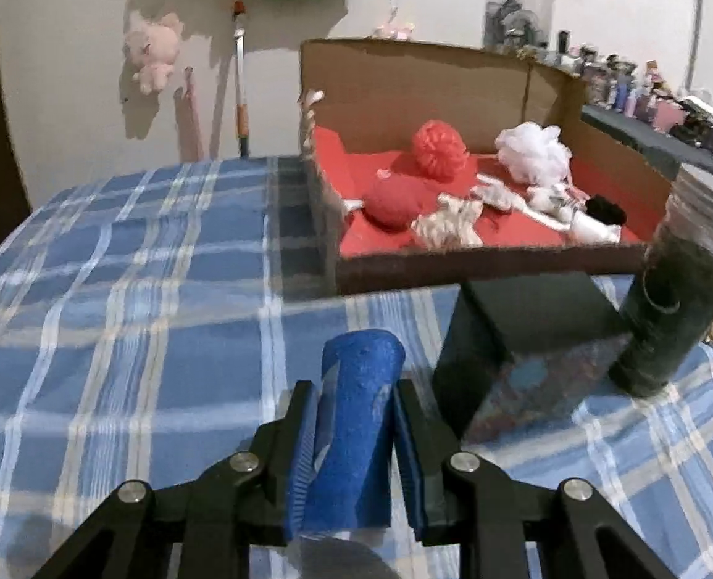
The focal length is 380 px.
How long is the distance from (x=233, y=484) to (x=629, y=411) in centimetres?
20.5

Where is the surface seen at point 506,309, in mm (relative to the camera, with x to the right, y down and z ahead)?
(55, 7, 130)

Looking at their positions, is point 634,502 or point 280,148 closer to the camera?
point 634,502

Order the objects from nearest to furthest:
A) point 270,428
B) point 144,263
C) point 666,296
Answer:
point 270,428
point 666,296
point 144,263

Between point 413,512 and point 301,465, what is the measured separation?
0.030 m

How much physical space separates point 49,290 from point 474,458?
297 mm

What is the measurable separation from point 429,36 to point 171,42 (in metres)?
0.825

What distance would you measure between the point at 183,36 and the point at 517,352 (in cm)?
127.5

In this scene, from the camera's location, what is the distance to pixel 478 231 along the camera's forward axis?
0.290 metres

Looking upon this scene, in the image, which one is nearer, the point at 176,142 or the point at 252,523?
the point at 252,523

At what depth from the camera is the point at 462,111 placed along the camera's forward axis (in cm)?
41.3

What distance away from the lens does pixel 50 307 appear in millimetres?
203

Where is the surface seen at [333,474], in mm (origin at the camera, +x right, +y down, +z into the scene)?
(-6, 52, 97)

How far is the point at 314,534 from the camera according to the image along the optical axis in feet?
0.293

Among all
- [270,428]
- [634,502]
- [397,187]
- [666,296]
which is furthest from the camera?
[397,187]

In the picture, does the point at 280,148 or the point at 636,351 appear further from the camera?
the point at 280,148

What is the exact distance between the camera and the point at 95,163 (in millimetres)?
1079

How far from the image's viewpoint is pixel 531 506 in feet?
0.216

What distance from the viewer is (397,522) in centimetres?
12.4

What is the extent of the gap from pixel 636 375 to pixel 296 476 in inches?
7.78

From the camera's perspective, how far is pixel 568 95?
40.3 cm

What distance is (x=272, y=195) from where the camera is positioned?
1.092 ft

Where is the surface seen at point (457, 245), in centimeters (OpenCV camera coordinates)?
(6.6, -2.9, 24.1)
